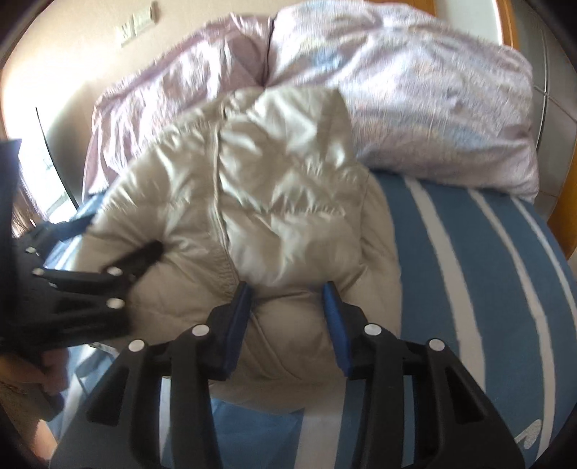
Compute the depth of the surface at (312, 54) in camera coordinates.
It's roughly 26.4 cm from the lens.

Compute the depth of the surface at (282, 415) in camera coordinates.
It's roughly 12.3 cm from the lens.

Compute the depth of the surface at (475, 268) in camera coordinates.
It's roughly 18.4 cm from the lens.

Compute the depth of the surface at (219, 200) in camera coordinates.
It's roughly 13.8 cm from the lens.

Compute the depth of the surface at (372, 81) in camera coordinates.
It's roughly 26.3 cm from the lens.

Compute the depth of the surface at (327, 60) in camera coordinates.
It's roughly 26.9 cm from the lens.

